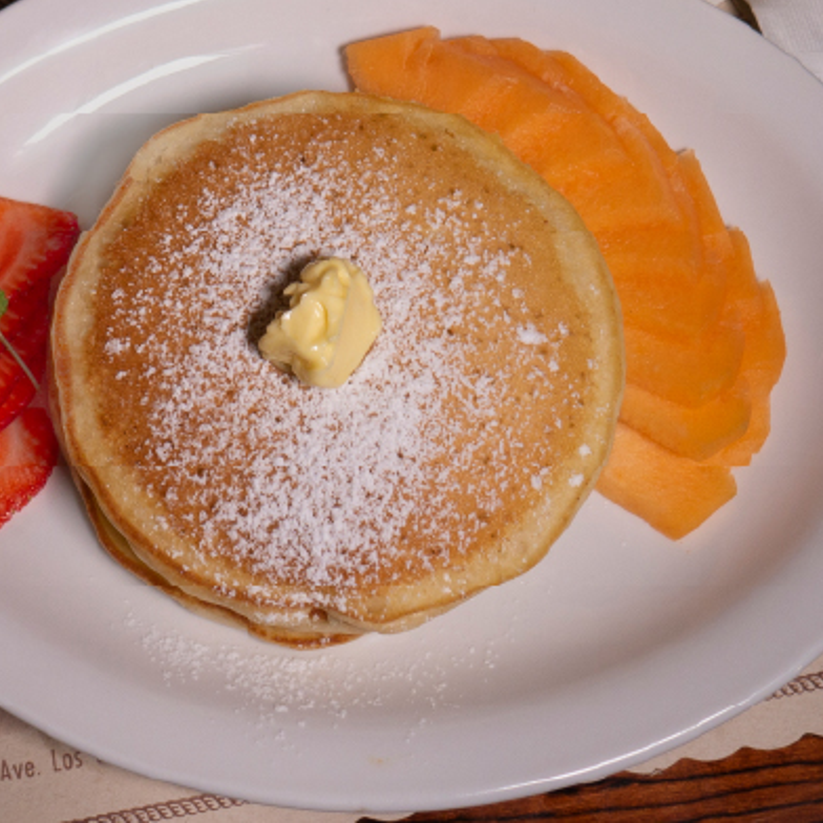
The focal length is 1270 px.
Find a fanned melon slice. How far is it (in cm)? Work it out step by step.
Location: (643, 250)
Opposite edges: (479, 36), (748, 460)
Apparent size = sqrt((748 - 479)^2 + (460 - 36)^2) = 502 px
Real size: about 13.5 cm
Depth = focal length * real size / apparent size = 1270 * 13.5 / 502 = 34.2 cm
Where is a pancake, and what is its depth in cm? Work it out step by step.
Location: (360, 446)
Opposite edges: (53, 391), (620, 341)
Apparent size = sqrt((620 - 53)^2 + (391 - 341)^2) = 569 px
Real size: about 14.0 cm
Depth = focal length * real size / apparent size = 1270 * 14.0 / 569 = 31.2 cm
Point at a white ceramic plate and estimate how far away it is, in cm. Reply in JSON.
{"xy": [519, 641], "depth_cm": 33.5}
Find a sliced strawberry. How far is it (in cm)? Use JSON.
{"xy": [1, 246], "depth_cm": 35.2}
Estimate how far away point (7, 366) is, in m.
0.341
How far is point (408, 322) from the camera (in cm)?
31.0
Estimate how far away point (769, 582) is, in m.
0.328
